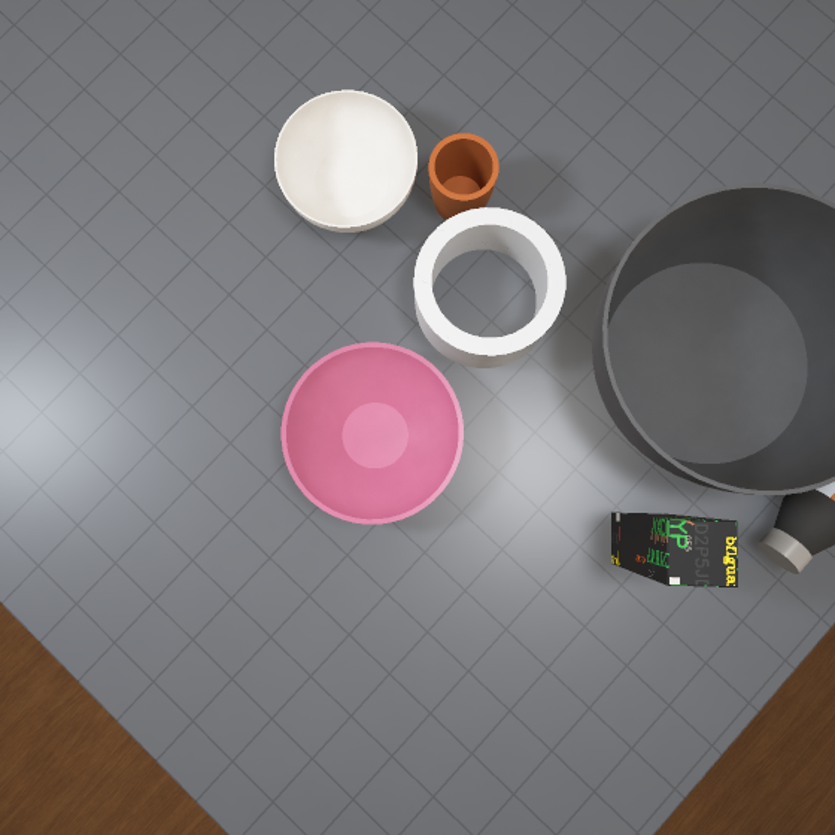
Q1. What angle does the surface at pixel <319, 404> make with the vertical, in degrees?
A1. 53

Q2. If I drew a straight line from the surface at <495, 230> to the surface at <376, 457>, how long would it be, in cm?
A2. 17

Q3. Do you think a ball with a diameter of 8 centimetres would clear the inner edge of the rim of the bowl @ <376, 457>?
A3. Yes

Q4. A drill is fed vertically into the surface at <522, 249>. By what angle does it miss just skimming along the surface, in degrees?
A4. 0

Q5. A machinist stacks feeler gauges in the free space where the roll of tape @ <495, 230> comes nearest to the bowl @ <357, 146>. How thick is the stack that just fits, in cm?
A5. 3

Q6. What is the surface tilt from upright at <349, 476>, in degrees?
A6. 56

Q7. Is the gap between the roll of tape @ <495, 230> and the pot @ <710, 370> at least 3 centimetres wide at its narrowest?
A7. No

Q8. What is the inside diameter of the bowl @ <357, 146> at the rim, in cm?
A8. 9

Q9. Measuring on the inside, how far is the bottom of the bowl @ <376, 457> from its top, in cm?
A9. 3

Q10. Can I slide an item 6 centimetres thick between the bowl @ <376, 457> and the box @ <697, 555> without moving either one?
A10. Yes

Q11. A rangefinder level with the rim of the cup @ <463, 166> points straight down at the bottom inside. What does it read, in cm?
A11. 5

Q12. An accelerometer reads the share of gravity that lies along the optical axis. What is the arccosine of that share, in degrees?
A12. 6

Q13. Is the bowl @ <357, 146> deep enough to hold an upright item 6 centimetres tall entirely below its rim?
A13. No

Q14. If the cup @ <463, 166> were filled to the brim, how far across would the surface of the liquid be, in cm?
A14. 4

